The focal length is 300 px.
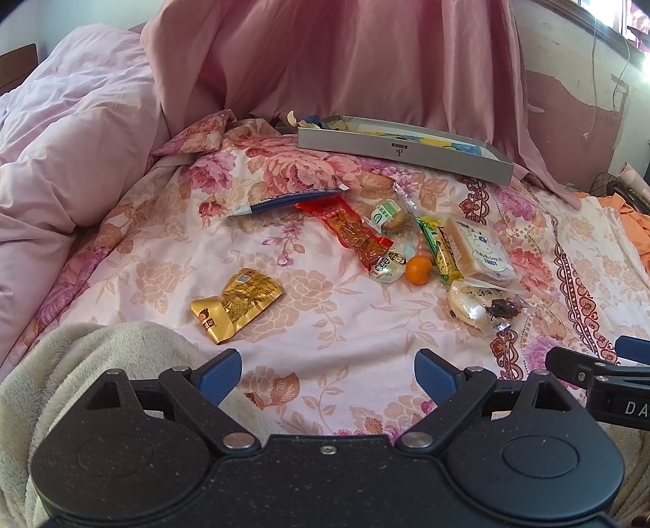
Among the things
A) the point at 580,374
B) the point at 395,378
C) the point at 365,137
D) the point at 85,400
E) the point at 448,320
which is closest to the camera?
the point at 85,400

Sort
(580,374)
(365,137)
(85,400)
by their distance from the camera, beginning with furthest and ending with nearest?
(365,137) > (580,374) > (85,400)

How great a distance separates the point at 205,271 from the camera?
33.2cm

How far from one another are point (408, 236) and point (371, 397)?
0.781 feet

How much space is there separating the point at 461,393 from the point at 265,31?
609 millimetres

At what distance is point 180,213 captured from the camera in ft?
1.375

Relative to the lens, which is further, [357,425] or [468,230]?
[468,230]

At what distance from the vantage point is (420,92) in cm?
58.6

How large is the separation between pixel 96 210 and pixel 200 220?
0.174 m

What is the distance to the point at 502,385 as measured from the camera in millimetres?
85

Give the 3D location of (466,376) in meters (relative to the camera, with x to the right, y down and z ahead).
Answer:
(0.049, 0.034, 0.096)

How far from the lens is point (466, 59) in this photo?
458 millimetres

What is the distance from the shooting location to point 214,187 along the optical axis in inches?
17.17

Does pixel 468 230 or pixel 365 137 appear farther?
pixel 365 137

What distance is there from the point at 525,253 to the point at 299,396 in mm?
401

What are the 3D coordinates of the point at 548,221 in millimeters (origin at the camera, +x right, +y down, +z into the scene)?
(361, -97, 397)

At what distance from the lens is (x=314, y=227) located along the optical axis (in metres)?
0.414

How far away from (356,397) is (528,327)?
240 millimetres

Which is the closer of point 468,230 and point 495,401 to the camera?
point 495,401

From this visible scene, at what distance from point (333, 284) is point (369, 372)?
119 millimetres

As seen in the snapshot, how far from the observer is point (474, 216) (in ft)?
1.374

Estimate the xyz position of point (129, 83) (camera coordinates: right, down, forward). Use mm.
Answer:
(-352, -350, 366)

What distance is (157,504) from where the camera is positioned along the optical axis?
37 mm
